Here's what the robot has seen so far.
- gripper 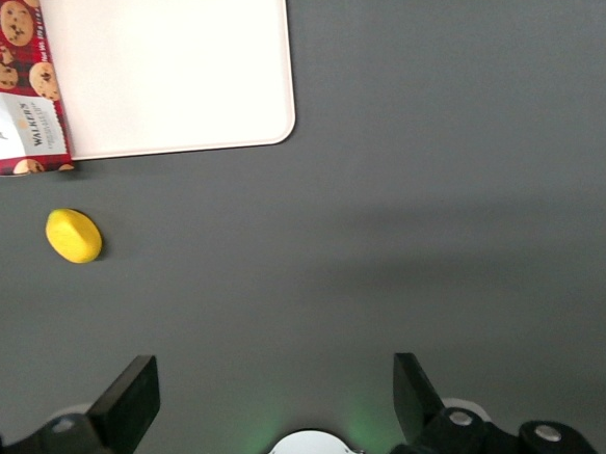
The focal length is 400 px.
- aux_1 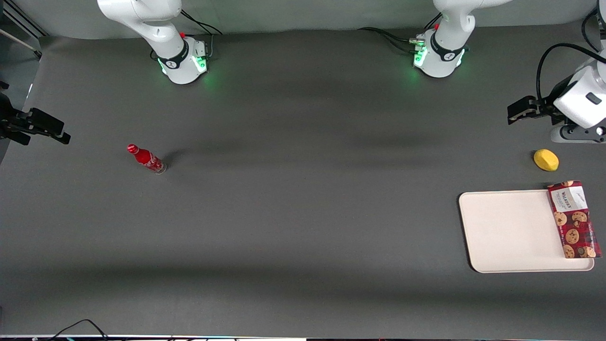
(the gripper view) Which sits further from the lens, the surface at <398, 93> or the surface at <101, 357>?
The surface at <101, 357>.
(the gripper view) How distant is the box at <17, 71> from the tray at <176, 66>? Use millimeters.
About 190 mm.
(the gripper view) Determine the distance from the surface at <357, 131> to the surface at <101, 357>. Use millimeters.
About 543 mm.
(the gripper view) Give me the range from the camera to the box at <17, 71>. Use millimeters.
About 492 mm.
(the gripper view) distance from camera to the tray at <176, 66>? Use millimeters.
About 521 mm.
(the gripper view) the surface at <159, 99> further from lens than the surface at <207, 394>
No.
